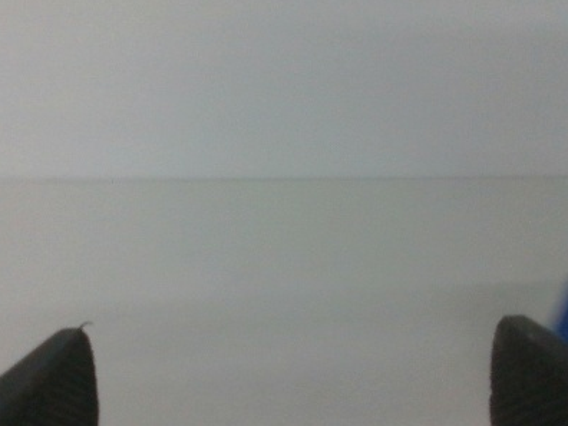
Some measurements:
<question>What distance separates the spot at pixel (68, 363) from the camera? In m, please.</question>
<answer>Around 0.104 m</answer>
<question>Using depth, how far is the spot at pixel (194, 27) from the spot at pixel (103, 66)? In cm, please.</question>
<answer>Around 8.8 cm</answer>
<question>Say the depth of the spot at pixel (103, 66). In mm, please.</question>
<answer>Around 576 mm</answer>
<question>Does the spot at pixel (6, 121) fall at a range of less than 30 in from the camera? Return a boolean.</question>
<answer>True</answer>
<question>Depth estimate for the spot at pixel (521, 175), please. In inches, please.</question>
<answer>Around 29.0 in</answer>
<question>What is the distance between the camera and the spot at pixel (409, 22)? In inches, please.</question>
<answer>Around 23.9 in</answer>
